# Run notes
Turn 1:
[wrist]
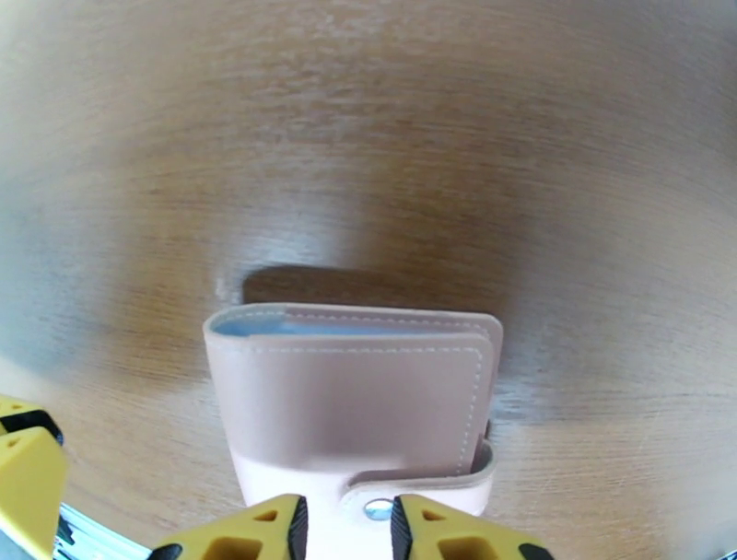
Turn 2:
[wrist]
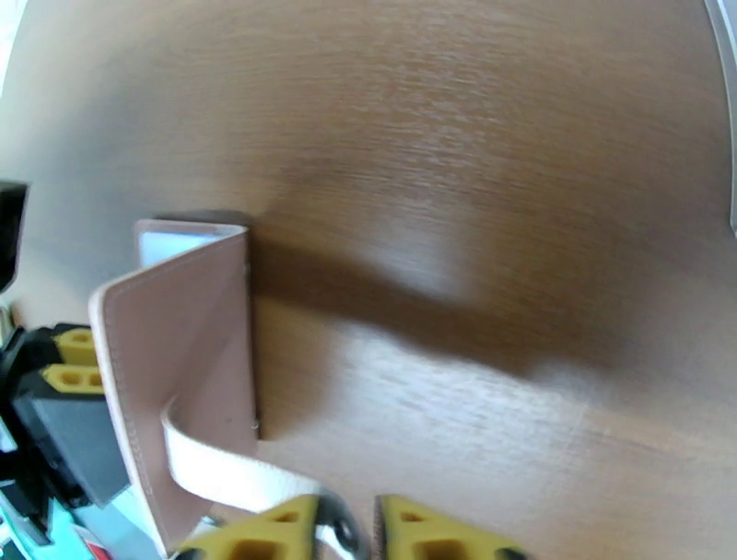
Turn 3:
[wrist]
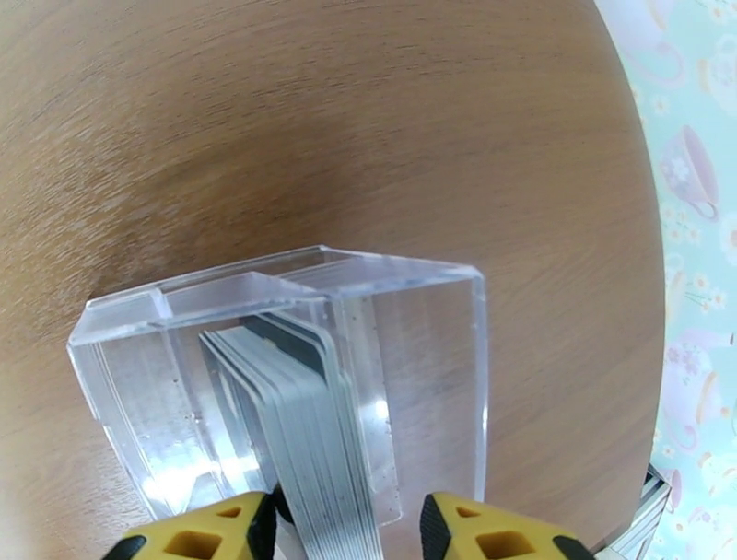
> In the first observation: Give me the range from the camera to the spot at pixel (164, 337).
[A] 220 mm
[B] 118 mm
[B] 118 mm
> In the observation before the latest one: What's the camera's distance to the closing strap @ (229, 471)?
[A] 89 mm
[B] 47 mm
[A] 89 mm
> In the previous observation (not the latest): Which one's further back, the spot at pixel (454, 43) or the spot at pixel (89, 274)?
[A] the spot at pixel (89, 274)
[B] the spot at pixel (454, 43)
[A] the spot at pixel (89, 274)
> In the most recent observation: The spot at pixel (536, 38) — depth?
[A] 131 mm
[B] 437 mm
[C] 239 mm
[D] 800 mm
[A] 131 mm
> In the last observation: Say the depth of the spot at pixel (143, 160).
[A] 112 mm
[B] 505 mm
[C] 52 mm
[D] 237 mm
[A] 112 mm
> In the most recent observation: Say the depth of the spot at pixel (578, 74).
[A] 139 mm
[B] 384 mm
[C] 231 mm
[A] 139 mm
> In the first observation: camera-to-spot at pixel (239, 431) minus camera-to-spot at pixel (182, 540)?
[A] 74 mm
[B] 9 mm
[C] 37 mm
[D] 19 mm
[C] 37 mm
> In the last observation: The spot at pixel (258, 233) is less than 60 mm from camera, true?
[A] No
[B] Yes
[A] No
